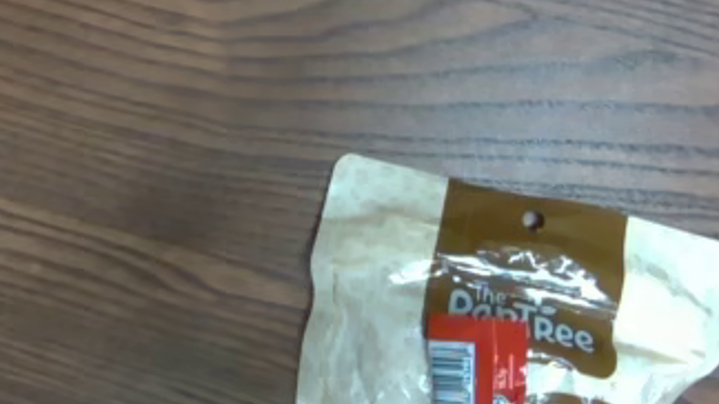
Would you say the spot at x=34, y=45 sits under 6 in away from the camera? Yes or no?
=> No.
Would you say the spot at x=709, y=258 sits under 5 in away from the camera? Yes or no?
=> No.
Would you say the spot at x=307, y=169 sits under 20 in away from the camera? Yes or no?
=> Yes.
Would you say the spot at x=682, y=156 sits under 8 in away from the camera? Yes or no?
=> No.
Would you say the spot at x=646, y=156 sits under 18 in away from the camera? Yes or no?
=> Yes.
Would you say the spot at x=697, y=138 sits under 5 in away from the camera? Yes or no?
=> No.
